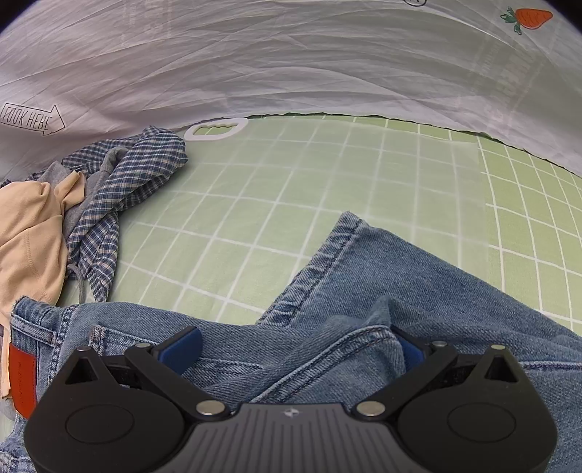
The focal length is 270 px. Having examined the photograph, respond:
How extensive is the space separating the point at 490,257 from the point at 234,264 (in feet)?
0.663

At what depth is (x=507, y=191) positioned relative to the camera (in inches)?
7.72

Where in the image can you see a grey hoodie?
(55, 175)

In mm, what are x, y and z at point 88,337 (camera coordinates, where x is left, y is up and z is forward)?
(145, -52, 150)

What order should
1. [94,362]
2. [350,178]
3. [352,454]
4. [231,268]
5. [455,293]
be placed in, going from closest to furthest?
1. [352,454]
2. [94,362]
3. [455,293]
4. [231,268]
5. [350,178]

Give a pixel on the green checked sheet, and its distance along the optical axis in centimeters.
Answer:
[291, 182], 24.3 centimeters

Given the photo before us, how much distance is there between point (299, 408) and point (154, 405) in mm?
37

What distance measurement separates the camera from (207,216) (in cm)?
24.0

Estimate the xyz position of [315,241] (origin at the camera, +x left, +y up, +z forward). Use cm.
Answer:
(-1.9, 1.8, 20.4)

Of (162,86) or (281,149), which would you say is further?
(162,86)

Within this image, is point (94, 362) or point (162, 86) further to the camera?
point (162, 86)

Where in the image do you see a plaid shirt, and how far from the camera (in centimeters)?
(120,189), 23.8 centimeters

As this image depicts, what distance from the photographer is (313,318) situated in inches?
6.37

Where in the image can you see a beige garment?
(29,233)

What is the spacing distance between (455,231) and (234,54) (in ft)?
1.115

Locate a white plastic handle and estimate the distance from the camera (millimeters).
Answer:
(216,130), 328 millimeters

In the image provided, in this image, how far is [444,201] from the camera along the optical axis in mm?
203

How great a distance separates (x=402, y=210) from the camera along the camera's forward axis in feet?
0.673

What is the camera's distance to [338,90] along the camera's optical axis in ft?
0.957

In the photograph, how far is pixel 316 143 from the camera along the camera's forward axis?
27.0 cm

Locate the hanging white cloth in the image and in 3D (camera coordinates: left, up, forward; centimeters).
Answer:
(255, 66), at (4.7, 26.5, 28.8)

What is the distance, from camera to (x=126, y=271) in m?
0.226

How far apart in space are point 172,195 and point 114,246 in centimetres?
8.4
